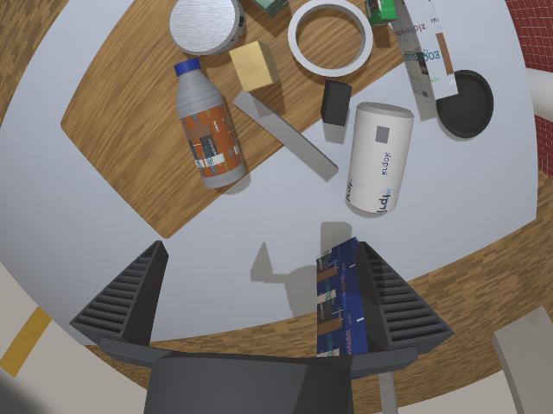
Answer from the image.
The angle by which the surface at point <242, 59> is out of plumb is 90 deg.
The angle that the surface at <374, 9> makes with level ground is 90 deg.
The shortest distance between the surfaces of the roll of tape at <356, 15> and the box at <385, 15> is 5 mm.
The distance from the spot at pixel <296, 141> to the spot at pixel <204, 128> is 112 mm.
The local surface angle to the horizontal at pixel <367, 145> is 43 deg.
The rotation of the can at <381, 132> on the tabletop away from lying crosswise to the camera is 90 deg.
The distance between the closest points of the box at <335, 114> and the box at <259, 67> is 53 mm.
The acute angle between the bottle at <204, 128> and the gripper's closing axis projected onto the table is 76 deg.
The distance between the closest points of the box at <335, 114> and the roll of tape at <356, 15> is 5 mm.
